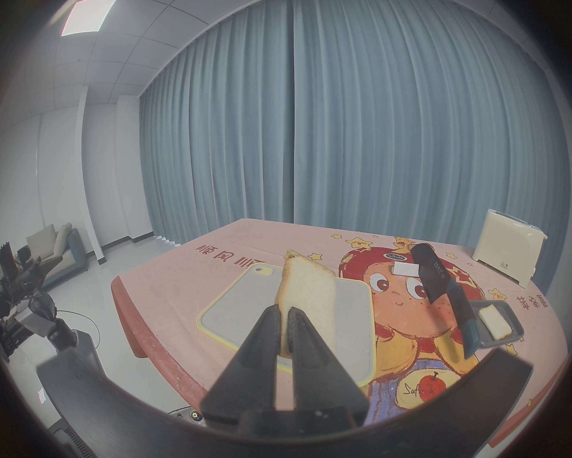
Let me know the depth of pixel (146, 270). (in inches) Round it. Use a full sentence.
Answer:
The camera's distance to pixel (146, 270) comes out to 12 inches.
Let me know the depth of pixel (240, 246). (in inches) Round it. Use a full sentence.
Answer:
The camera's distance to pixel (240, 246) comes out to 18 inches.
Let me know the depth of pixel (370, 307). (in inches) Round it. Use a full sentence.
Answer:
The camera's distance to pixel (370, 307) comes out to 9 inches.
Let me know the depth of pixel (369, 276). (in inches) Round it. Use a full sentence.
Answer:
The camera's distance to pixel (369, 276) comes out to 12 inches.
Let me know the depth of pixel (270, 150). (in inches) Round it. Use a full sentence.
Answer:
The camera's distance to pixel (270, 150) comes out to 42 inches.
